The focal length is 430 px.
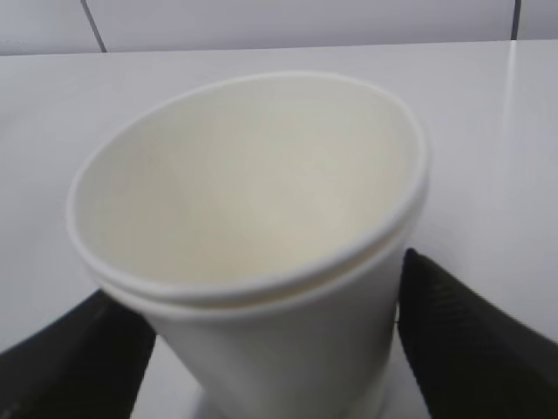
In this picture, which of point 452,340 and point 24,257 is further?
point 24,257

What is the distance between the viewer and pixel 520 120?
0.750ft

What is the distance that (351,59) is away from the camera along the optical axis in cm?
33.2

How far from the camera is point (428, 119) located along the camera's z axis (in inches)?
9.73

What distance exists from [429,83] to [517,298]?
0.170m

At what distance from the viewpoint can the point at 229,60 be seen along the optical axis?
0.381m

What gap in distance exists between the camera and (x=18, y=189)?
27.6cm

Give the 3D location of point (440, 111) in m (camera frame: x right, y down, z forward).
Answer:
(0.093, -0.048, 0.251)

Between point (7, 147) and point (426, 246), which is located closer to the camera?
point (426, 246)

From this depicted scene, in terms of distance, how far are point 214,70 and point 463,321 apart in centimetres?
32.8

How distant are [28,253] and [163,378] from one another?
11.9cm

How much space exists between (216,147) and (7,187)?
0.748ft

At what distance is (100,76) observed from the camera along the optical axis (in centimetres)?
41.4

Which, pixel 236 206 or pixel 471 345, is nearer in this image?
pixel 471 345

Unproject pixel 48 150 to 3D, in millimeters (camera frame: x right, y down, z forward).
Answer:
(-169, -31, 313)

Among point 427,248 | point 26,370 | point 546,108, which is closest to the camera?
point 26,370

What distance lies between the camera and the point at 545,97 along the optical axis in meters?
0.241

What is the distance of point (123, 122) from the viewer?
32.5 cm

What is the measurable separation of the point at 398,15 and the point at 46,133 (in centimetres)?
29.1

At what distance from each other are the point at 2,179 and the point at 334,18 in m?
0.280

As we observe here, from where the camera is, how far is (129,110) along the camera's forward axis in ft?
1.115

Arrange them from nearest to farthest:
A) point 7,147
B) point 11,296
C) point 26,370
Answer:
point 26,370
point 11,296
point 7,147

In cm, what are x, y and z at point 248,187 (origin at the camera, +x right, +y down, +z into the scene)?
(-1.0, -0.2, 12.9)
